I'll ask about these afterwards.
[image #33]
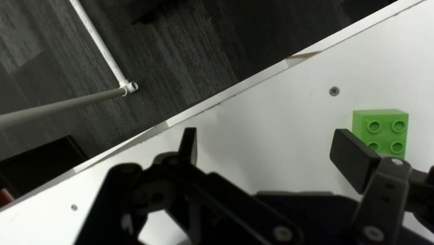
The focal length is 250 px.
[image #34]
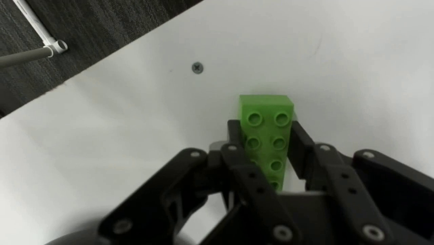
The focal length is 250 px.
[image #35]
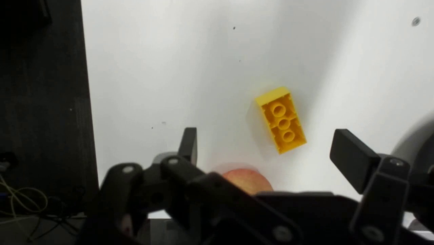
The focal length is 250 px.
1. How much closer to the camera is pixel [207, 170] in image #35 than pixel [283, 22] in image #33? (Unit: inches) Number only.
25.6
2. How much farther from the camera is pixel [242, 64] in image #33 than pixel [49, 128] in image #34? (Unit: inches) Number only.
32.2
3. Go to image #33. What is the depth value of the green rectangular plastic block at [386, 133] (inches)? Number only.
7.3
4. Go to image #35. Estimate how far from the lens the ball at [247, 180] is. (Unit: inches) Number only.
11.1
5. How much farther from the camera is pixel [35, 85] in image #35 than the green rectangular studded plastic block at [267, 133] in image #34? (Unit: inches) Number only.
34.5
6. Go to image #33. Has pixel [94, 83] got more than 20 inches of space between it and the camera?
Yes.
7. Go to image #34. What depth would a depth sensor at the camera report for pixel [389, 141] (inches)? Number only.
7.0
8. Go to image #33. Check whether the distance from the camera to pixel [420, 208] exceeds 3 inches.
Yes.
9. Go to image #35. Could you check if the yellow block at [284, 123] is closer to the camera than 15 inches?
Yes.
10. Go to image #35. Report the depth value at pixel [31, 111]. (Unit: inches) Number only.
42.2
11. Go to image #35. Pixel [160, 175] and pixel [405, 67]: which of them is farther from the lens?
pixel [405, 67]
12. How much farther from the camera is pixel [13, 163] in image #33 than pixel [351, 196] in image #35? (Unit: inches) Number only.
24.0
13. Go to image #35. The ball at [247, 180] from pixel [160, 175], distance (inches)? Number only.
7.3
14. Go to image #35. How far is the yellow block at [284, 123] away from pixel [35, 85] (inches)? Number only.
44.8
